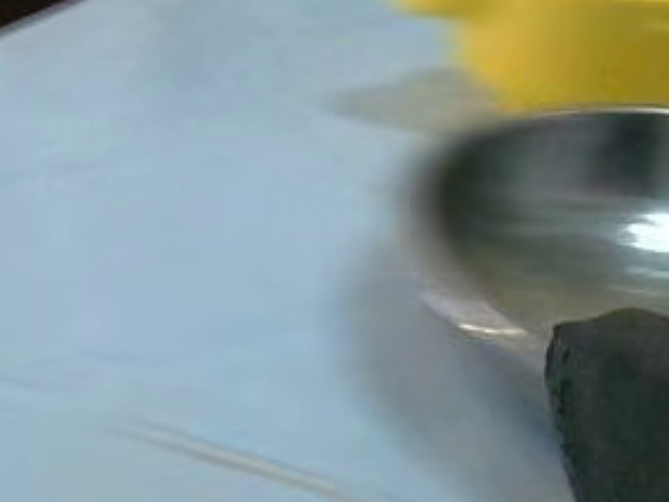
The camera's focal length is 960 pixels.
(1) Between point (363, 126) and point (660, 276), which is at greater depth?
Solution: Point (363, 126)
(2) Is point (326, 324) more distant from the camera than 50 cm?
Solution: No
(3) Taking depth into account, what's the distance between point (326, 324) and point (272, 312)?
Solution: 1.3 cm
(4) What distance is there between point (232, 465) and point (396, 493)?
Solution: 3.0 cm
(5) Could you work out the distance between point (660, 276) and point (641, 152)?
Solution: 3.3 cm
